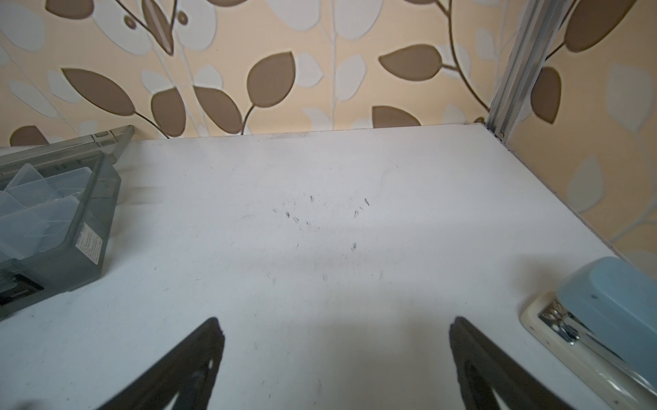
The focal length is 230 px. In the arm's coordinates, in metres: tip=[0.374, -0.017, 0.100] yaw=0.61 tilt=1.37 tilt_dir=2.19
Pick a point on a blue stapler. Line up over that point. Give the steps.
Blue stapler: at (594, 320)
Where the gripper would land: (344, 399)
Gap right in the image ≈ 0.150 m
Gap up in the image ≈ 0.023 m
Image right, in the arm's axes = (cos(yaw), sin(yaw)) = (cos(0.61), sin(0.61)) = (0.820, 0.573)
Image up, in the arm's axes = (-sin(yaw), cos(yaw)) = (-0.573, 0.820)
Move = gap right * image right + gap up * image up = 0.150 * (0.820, 0.573) + 0.023 * (-0.573, 0.820) = (0.110, 0.105) m
Target = tip + move = (0.374, -0.017) + (0.110, 0.105) = (0.484, 0.088) m
Length of the move = sqrt(0.110^2 + 0.105^2) = 0.152 m
Already lined up (within 0.02 m)? 0.152 >= 0.02, so no
